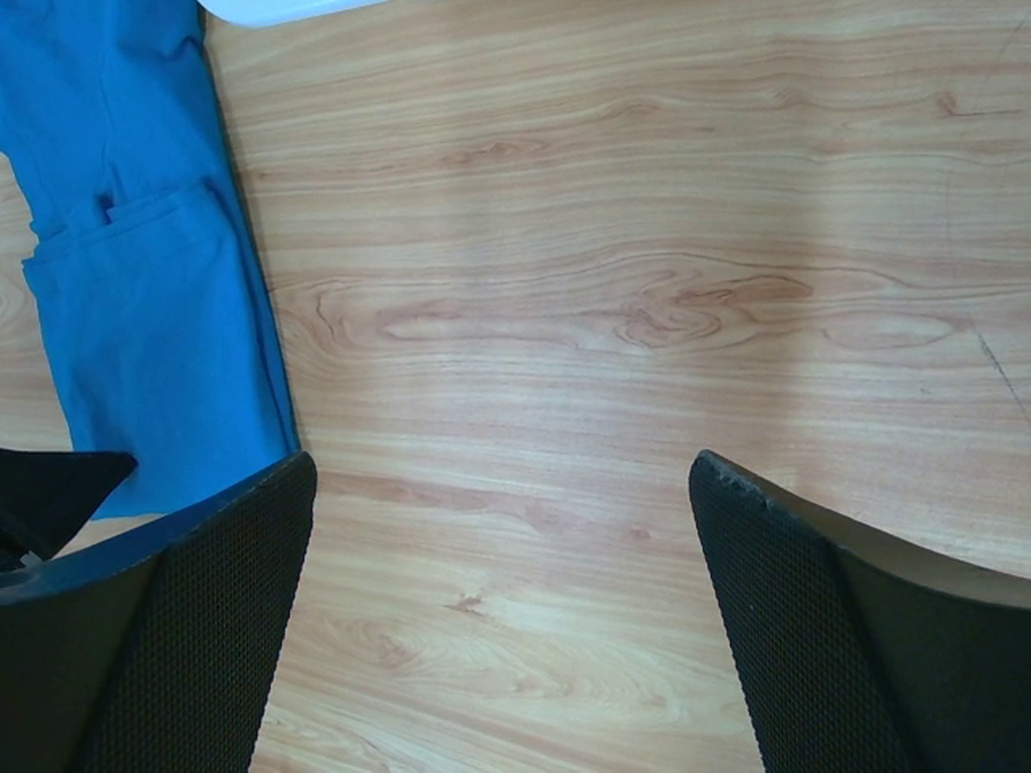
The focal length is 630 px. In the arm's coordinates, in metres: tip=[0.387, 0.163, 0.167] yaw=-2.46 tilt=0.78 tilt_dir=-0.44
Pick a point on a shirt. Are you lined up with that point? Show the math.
Shirt: pixel (131, 321)
Where the gripper would land if it went straight down: (637, 374)
Error right in the image ~ -0.306 m
Error up in the image ~ 0.018 m
Image right, in the arm's axes = (cos(yaw), sin(yaw)) = (cos(-2.46), sin(-2.46)) = (-0.777, -0.630)
Image up, in the arm's axes = (-sin(yaw), cos(yaw)) = (0.630, -0.777)
Move = error right * image right + error up * image up = -0.306 * (-0.777, -0.630) + 0.018 * (0.630, -0.777) = (0.249, 0.179) m
Goal = tip + move = (0.387, 0.163) + (0.249, 0.179) = (0.636, 0.342) m
Distance to move = sqrt(0.249**2 + 0.179**2) = 0.307 m
Lined up (within 0.02 m)? 0.307 >= 0.02, so no
